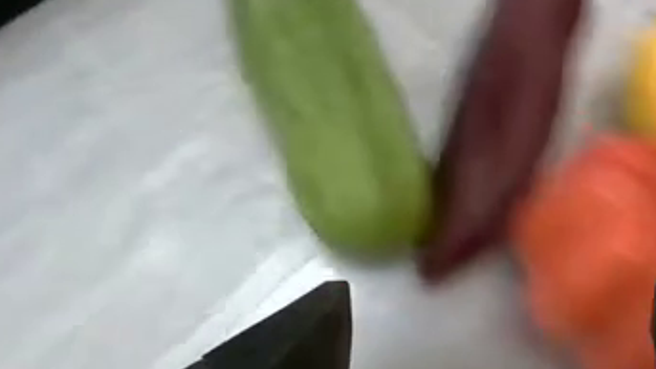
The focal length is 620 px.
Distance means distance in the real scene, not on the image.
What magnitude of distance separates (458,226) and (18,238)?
0.511 ft

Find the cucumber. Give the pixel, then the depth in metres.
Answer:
[329, 96], 0.203 metres

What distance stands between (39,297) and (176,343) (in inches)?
1.97

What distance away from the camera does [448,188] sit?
0.214m

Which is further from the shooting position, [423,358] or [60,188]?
[60,188]

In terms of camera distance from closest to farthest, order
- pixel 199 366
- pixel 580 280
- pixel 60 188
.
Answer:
pixel 199 366, pixel 580 280, pixel 60 188

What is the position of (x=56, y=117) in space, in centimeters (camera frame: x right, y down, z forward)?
(-9.8, -2.4, 25.2)

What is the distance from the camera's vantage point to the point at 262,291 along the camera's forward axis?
232mm

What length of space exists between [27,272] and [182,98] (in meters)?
0.082

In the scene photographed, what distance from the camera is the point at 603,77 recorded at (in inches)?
9.74

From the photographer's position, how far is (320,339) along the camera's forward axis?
8.7 centimetres

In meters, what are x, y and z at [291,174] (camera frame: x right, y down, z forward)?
(-0.010, -0.003, 0.204)

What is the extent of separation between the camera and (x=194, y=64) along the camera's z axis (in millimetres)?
256

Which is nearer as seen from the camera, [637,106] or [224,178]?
[637,106]

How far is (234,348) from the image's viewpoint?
81mm

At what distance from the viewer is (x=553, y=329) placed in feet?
0.606

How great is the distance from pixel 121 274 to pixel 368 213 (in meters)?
0.098

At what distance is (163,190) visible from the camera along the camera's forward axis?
0.799ft
